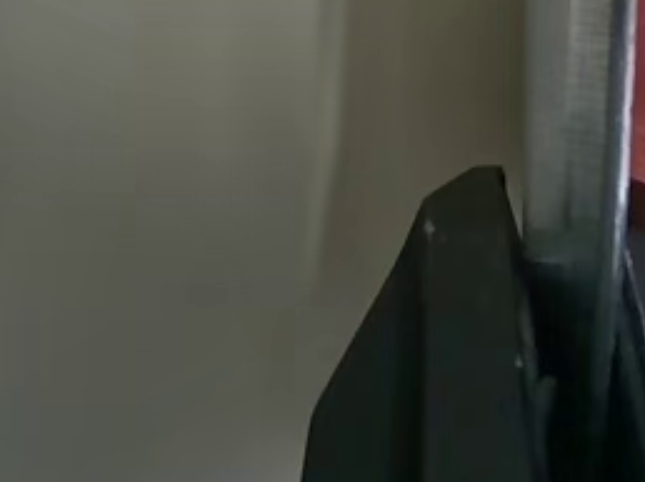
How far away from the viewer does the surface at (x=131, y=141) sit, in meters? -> around 0.083 meters
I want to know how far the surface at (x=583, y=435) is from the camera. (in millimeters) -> around 68 millimeters
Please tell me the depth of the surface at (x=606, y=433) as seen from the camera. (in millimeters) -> around 67 millimeters
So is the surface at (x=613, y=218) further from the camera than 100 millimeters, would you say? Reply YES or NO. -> NO
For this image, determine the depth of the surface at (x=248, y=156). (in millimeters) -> around 95 millimeters
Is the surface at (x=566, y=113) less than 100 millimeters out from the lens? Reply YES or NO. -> YES
